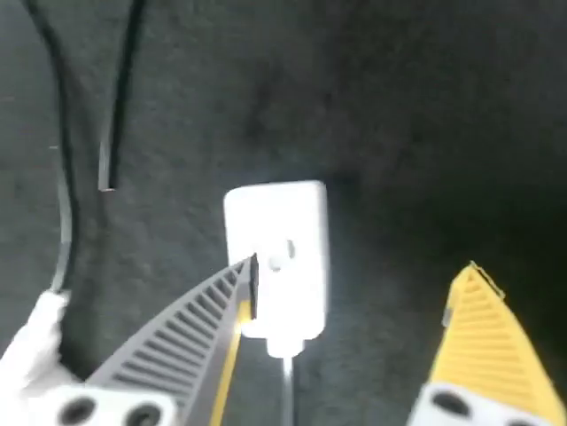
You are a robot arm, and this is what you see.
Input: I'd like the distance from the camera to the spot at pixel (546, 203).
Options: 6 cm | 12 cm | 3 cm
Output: 12 cm
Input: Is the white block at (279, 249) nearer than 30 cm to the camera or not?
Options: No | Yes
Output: Yes
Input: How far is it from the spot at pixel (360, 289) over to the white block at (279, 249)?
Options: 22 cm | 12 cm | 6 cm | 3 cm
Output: 3 cm
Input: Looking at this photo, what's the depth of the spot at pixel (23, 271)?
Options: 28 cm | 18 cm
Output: 18 cm
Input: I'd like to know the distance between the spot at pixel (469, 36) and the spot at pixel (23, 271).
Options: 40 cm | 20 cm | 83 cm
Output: 20 cm
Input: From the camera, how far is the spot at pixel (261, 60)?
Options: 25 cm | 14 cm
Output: 14 cm
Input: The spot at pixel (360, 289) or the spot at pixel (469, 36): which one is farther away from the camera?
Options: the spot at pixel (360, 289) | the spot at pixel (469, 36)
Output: the spot at pixel (360, 289)
